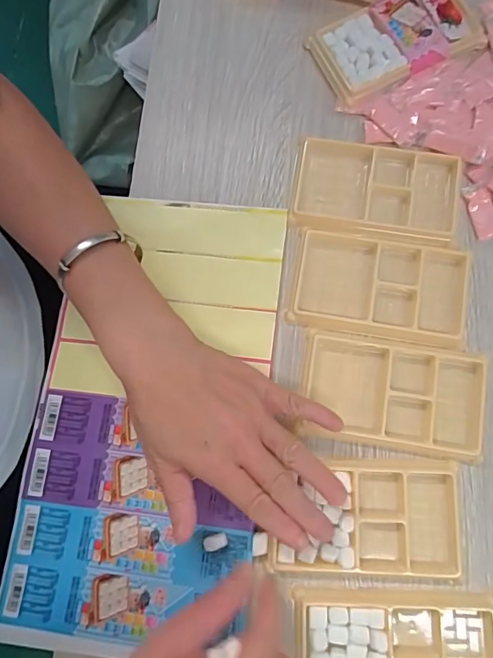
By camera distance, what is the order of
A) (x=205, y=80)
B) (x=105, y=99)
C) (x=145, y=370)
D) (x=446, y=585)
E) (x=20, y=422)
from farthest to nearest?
1. (x=105, y=99)
2. (x=205, y=80)
3. (x=20, y=422)
4. (x=446, y=585)
5. (x=145, y=370)

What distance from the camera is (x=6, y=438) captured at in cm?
36.2

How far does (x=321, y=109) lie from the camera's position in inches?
15.52

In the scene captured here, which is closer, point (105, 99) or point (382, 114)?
point (382, 114)

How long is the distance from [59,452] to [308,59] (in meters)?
0.389

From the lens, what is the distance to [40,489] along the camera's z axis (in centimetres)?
35.9

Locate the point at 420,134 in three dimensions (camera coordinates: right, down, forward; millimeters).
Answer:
(145, -163, 379)

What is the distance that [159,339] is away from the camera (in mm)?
298

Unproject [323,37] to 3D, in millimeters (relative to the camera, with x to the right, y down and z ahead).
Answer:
(67, -251, 391)

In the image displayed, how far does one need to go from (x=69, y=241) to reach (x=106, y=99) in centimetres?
81.5

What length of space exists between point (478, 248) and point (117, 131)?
2.934ft

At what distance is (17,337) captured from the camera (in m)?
0.366

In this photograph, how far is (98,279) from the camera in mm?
296

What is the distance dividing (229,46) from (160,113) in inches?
3.73

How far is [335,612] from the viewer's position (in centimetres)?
31.9

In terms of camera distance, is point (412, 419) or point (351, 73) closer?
point (412, 419)

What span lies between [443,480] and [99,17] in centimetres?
103.7

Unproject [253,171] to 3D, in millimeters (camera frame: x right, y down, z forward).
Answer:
(6, -133, 391)

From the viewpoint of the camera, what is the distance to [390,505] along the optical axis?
336mm

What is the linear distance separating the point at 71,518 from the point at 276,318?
21.0 cm

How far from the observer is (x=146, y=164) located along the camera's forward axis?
1.315 ft

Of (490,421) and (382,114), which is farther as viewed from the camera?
(382,114)

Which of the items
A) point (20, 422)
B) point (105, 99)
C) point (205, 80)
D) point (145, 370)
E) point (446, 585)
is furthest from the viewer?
point (105, 99)
